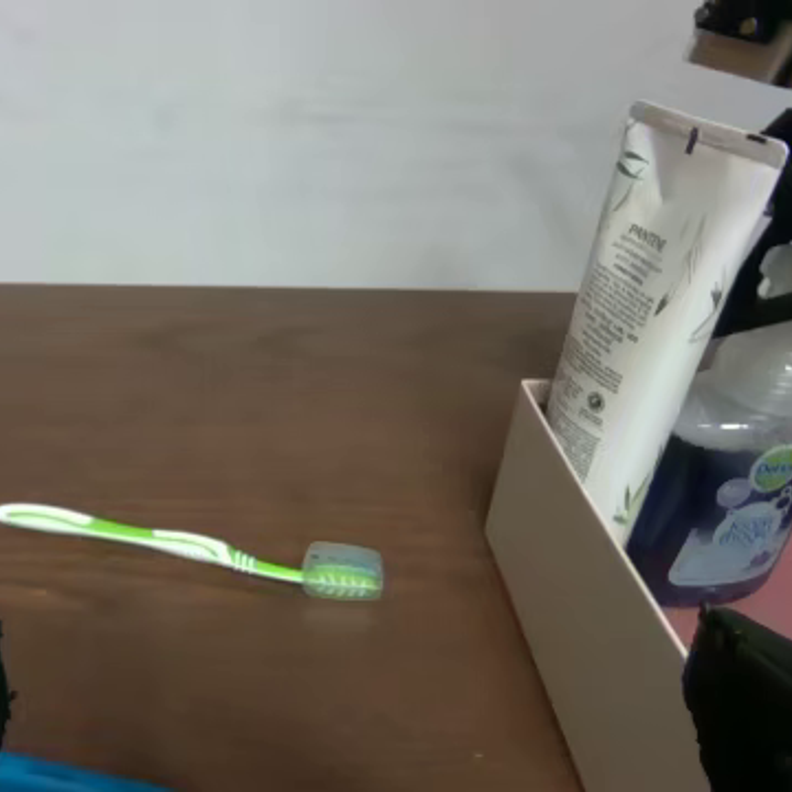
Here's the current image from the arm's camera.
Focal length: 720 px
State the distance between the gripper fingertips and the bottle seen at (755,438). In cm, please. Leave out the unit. 25.4
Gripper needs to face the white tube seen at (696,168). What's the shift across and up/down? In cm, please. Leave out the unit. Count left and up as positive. -12.1, 3.7
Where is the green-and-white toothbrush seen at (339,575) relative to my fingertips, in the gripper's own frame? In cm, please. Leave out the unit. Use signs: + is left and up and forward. -0.4, -13.9, 18.1
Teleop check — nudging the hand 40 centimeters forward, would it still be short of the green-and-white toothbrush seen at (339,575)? No
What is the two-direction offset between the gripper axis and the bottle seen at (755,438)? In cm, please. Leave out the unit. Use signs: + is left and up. -16.9, -6.7
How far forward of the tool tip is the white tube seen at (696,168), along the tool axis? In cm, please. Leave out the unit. 17.5
